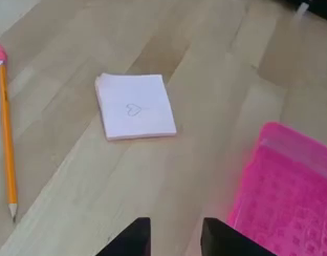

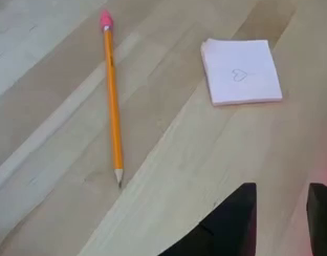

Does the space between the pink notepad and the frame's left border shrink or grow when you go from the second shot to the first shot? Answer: Shrink
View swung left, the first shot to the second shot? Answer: Yes
